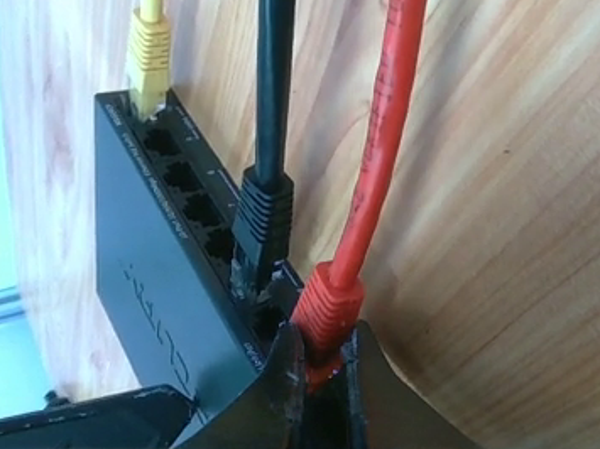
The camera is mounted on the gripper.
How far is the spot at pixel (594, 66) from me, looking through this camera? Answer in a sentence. The distance from the camera to the spot at pixel (594, 66) is 8.9 centimetres.
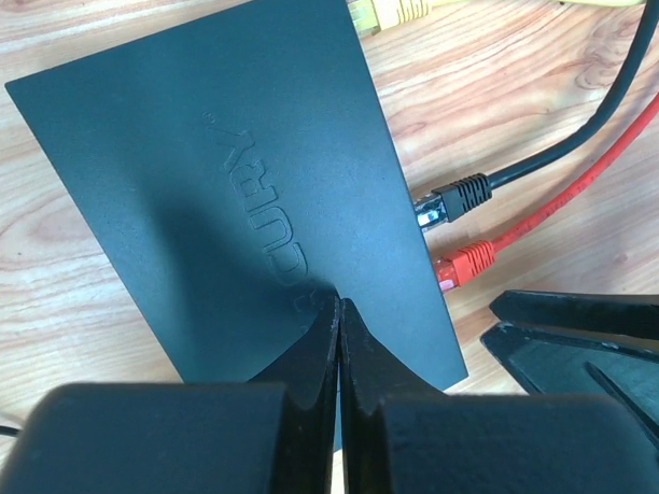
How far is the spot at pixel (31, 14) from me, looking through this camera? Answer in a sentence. The distance from the camera to the spot at pixel (31, 14) is 13.1 centimetres.
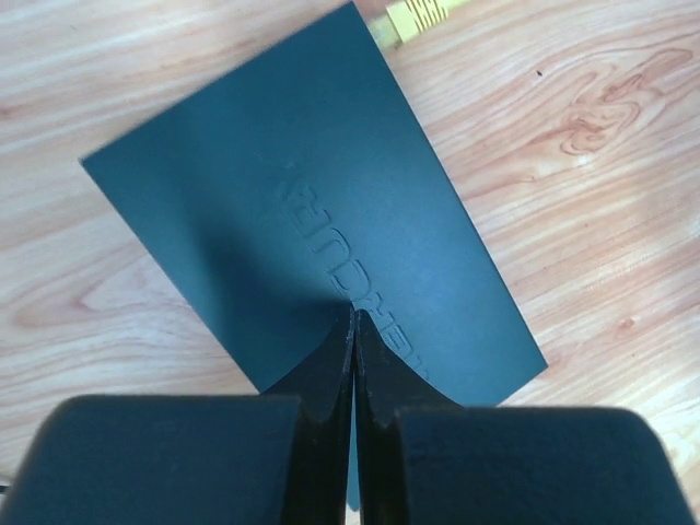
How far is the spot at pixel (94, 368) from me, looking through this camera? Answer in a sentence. The distance from the camera to the spot at pixel (94, 368) is 15.8 centimetres.
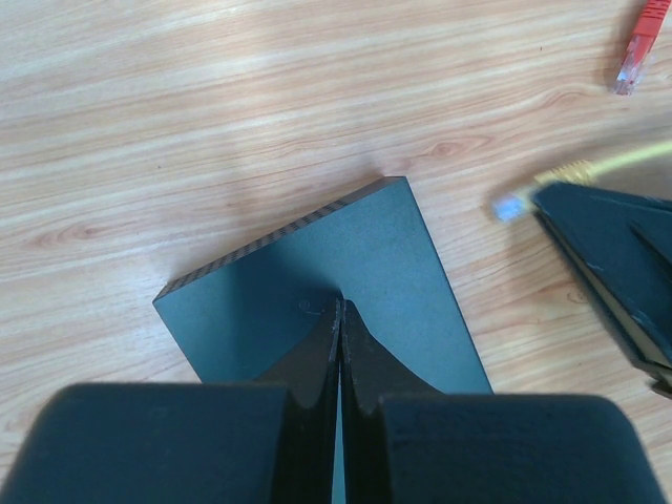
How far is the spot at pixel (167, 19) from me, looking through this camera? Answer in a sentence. The distance from the camera to the spot at pixel (167, 19) is 14.5 centimetres.
